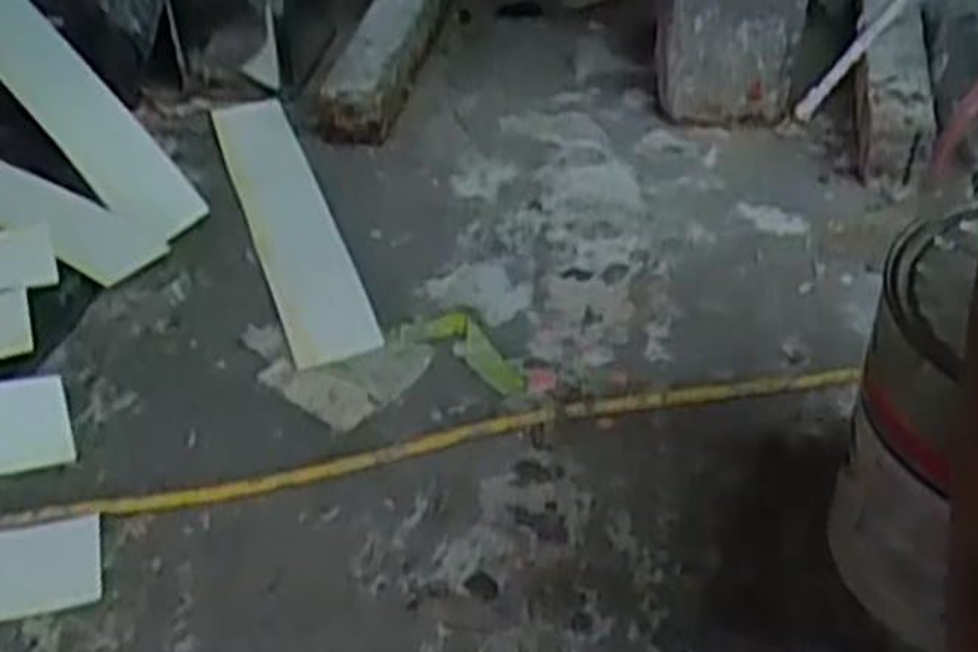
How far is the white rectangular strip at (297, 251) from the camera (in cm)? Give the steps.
Opposite edges: (249, 102), (341, 360)
True size ≈ 21.7 cm
Size in the image = √((341 − 249)² + (360 − 102)²) = 274 px
Focal length ≈ 1140 px
Depth = focal length × true size ÷ size in the image = 1140 × 21.7 ÷ 274 = 90.3 cm
